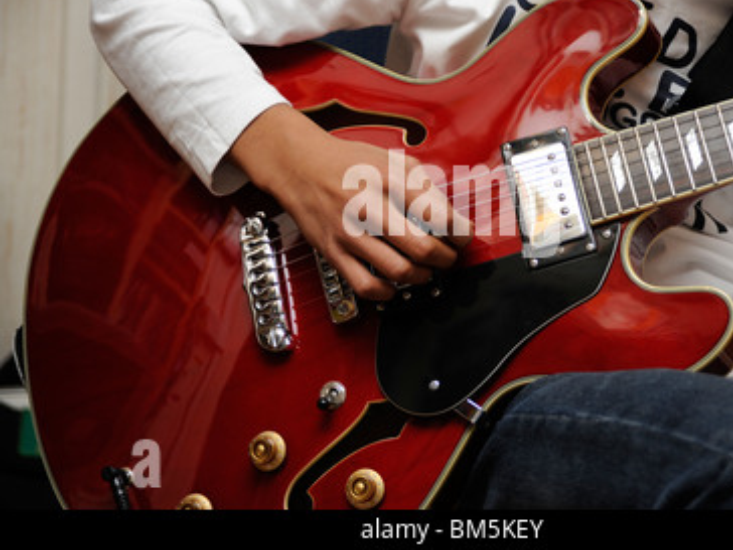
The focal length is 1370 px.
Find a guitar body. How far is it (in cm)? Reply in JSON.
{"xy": [196, 329], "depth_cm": 92.9}
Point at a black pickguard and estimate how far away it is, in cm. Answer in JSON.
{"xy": [476, 325], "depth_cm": 87.7}
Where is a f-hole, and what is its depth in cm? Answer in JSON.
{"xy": [367, 121], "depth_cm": 94.5}
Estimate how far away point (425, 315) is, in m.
0.891
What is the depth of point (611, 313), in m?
0.862
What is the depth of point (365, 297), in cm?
88.9
